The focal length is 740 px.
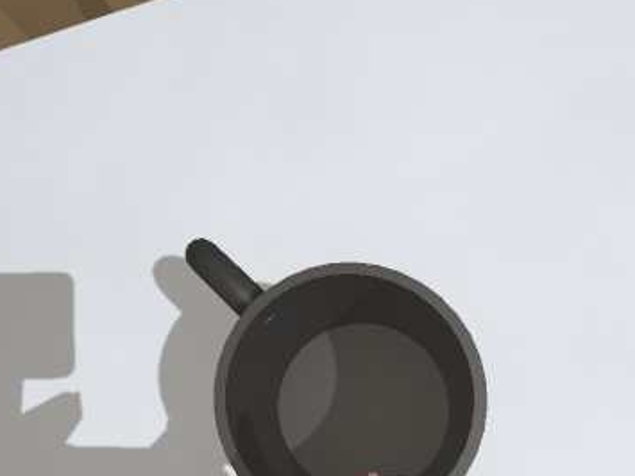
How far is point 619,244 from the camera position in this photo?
27.3 centimetres

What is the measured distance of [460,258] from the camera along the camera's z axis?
0.277 meters

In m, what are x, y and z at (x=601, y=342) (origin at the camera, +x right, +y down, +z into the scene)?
(0.099, 0.037, 0.265)

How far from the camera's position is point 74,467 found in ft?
0.891

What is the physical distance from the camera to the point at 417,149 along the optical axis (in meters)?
0.290

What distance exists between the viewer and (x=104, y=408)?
0.276 metres

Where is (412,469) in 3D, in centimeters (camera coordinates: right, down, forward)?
(3.3, 8.1, 25.6)

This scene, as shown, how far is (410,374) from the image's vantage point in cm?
26.4

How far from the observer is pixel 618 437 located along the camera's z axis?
25.6 centimetres

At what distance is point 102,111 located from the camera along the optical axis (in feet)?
1.012

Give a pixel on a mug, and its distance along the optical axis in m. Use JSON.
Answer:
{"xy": [342, 387], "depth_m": 0.266}
